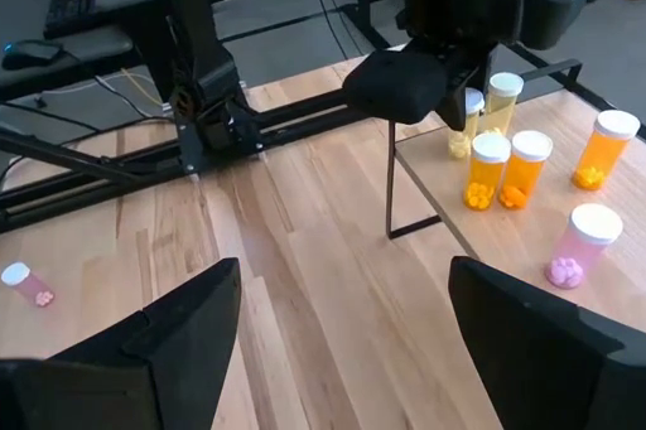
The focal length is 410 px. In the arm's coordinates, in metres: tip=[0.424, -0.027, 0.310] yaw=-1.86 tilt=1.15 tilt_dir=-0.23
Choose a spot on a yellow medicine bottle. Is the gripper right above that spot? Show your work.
Yellow medicine bottle: at (616, 126)
Where the gripper would land: below the picture
Offset right in the picture ≈ 0.194 m
Offset up in the picture ≈ 0.181 m
Picture right, in the arm's axes = (cos(yaw), sin(yaw)) = (cos(-1.86), sin(-1.86)) = (-0.285, -0.958)
Picture up, in the arm's axes = (-sin(yaw), cos(yaw)) = (0.958, -0.285)
Move = offset right · picture right + offset up · picture up = 0.194 · (-0.285, -0.958) + 0.181 · (0.958, -0.285) = (0.118, -0.237) m
New position = tip + move = (0.424, -0.027) + (0.118, -0.237) = (0.542, -0.264) m
Distance to move = √(0.118² + (-0.237)²) = 0.265 m
Lined up (within 0.02 m)? 0.265 ≥ 0.02, so no
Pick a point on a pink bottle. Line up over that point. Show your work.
Pink bottle: at (594, 230)
Where the gripper would land: below the picture
Offset right in the picture ≈ 0.141 m
Offset up in the picture ≈ 0.093 m
Picture right, in the arm's axes = (cos(yaw), sin(yaw)) = (cos(-1.86), sin(-1.86)) = (-0.285, -0.958)
Picture up, in the arm's axes = (-sin(yaw), cos(yaw)) = (0.958, -0.285)
Move = offset right · picture right + offset up · picture up = 0.141 · (-0.285, -0.958) + 0.093 · (0.958, -0.285) = (0.049, -0.162) m
New position = tip + move = (0.424, -0.027) + (0.049, -0.162) = (0.473, -0.189) m
Distance to move = √(0.049² + (-0.162)²) = 0.169 m
Already lined up (within 0.02 m)? 0.169 ≥ 0.02, so no
